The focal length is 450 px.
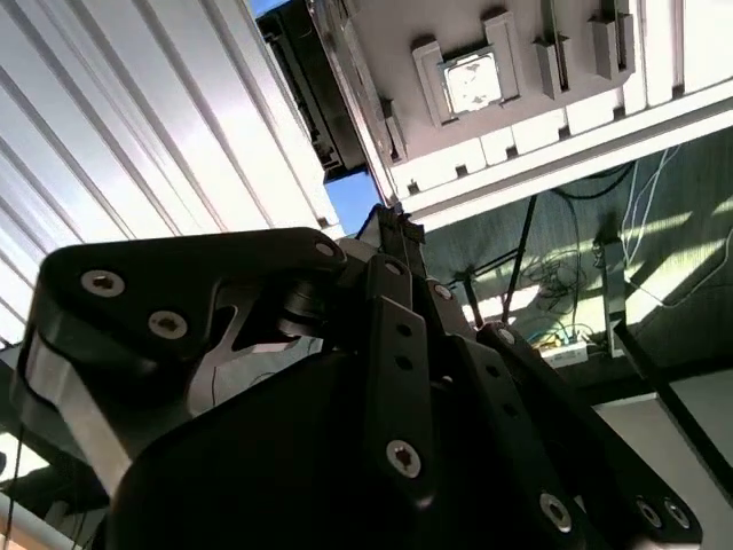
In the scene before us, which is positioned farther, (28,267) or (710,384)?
(710,384)

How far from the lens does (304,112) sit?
0.590ft

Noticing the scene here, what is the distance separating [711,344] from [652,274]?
1.494 feet

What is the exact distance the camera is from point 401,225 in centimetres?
15.5

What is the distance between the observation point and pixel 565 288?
1.457m

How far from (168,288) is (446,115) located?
27.6 centimetres

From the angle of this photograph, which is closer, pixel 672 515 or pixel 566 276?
pixel 672 515

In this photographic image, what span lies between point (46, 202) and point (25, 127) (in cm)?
6.2

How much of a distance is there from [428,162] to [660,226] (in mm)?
1290

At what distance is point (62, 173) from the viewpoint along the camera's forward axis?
0.356 metres

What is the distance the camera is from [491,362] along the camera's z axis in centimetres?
9.8

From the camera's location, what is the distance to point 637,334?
157.9cm

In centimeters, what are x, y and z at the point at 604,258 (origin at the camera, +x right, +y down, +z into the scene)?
(71.4, -4.3, 134.3)

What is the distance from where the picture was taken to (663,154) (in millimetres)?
1211

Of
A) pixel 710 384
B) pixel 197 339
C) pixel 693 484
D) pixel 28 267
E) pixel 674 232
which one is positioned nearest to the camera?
pixel 197 339

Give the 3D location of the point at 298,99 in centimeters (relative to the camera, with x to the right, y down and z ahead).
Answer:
(-2.6, -6.8, 17.7)

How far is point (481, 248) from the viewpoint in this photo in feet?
4.488

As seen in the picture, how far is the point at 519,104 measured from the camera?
315 millimetres

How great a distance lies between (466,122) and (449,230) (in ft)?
3.371

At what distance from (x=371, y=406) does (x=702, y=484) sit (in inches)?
74.90

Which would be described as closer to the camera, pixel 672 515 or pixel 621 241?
pixel 672 515

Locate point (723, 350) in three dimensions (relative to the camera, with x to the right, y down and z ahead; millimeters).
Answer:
(1304, 281, 1629)

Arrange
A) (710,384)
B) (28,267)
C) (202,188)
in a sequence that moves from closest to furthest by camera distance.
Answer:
1. (202,188)
2. (28,267)
3. (710,384)
